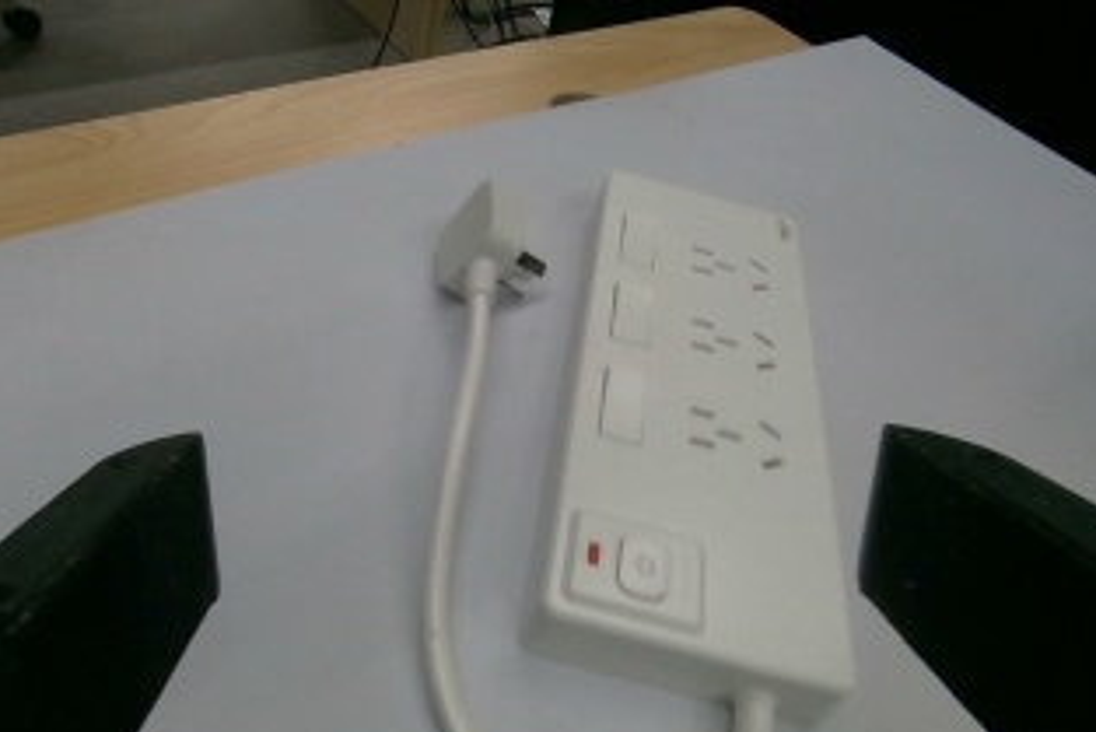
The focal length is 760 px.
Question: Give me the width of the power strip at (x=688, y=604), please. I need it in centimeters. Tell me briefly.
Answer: Measured across, the power strip at (x=688, y=604) comes to 8.7 centimeters.

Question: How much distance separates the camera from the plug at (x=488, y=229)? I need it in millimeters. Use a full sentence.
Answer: From the lens, the plug at (x=488, y=229) is about 272 millimeters away.

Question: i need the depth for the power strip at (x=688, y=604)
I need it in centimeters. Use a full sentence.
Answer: In camera coordinates, the power strip at (x=688, y=604) has a depth of 20.3 centimeters.

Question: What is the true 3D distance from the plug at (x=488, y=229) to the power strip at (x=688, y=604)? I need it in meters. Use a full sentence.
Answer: Measured in 3D, the distance from the plug at (x=488, y=229) to the power strip at (x=688, y=604) is 0.146 meters.

